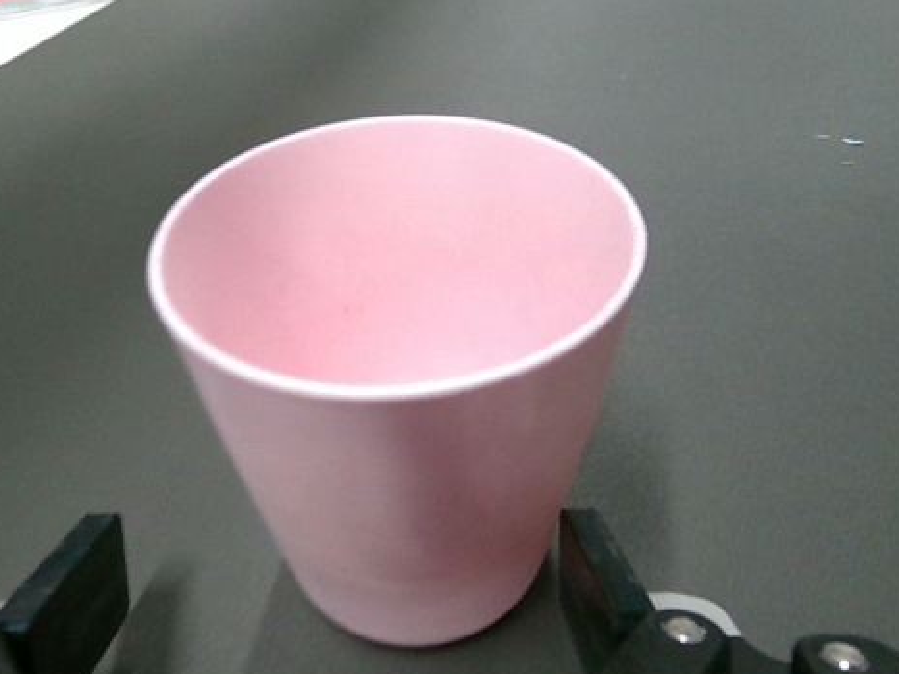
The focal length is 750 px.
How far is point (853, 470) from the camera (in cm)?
17.2
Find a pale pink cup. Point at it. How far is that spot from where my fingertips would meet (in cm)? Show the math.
Where the fingertips would meet: at (346, 562), depth ≈ 16.4 cm
Pale pink cup: at (393, 295), depth ≈ 15.1 cm
Forward = object depth − fingertip depth = 15.1 − 16.4 = -1.3 cm
Right of the fingertips ≈ 1.0 cm
Down from the fingertips ≈ -5.9 cm
Straight-line distance = √(forward² + right² + down²) = √((-1.3)² + 1.0² + (-5.9)²) = 6.1 cm
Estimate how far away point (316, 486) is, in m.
0.103
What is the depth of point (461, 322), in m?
0.153
